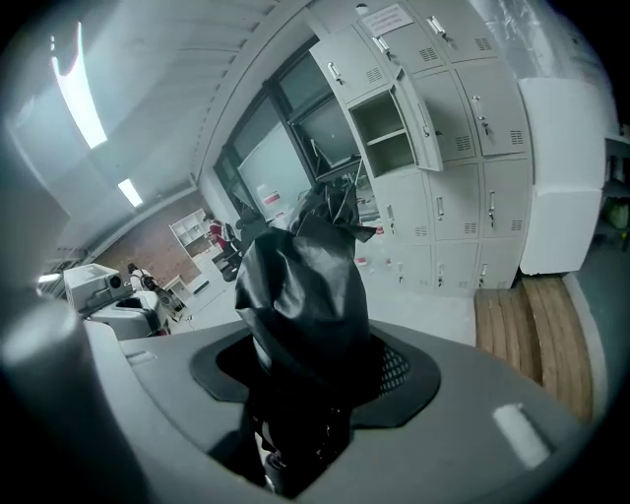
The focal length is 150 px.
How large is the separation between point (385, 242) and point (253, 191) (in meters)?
2.752

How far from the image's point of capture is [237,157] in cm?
266.0

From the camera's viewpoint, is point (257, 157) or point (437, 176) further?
point (257, 157)

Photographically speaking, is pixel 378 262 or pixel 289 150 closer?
pixel 378 262

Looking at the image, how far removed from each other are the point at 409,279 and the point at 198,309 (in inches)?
148.62

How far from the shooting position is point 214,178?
3246mm

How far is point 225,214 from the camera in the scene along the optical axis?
11.565ft

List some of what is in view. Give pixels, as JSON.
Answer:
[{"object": "umbrella", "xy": [301, 306]}]

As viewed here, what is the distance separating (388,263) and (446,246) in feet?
1.864

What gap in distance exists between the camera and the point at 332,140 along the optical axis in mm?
1611

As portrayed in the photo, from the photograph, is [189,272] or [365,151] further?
[189,272]

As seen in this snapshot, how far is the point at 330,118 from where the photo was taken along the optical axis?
141.0 cm

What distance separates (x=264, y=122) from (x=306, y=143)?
0.897m

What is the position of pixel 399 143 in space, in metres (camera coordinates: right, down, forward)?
(0.614, -0.769, 0.868)

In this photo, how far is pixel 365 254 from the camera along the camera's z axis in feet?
4.527

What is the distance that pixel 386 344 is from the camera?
2.96 inches

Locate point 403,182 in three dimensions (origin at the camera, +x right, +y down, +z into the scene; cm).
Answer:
(48.2, -36.1, 70.7)

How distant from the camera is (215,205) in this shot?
11.952 feet
